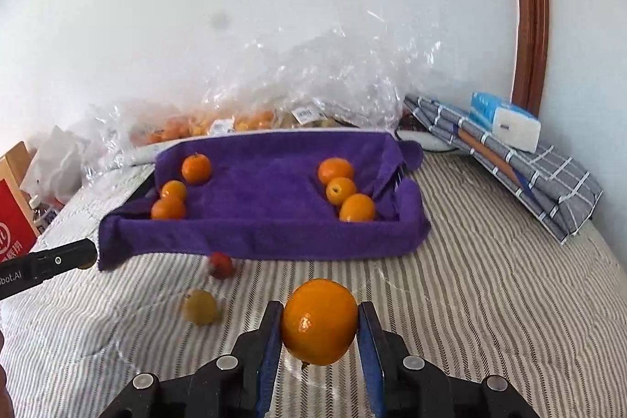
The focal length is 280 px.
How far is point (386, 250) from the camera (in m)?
0.234
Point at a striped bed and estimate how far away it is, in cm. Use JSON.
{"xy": [520, 315], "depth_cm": 18.8}
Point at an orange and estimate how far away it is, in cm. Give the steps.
Pixel: (318, 320)
Endpoints: (283, 313), (356, 329)
Apparent span = sqrt((356 - 283)**2 + (329 - 313)**2) = 75 px
Physical span ~ 2.9 cm
Distance = focal length * physical span / apparent span = 280 * 2.9 / 75 = 10.8 cm
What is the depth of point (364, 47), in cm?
35.5
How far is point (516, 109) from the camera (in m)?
0.328
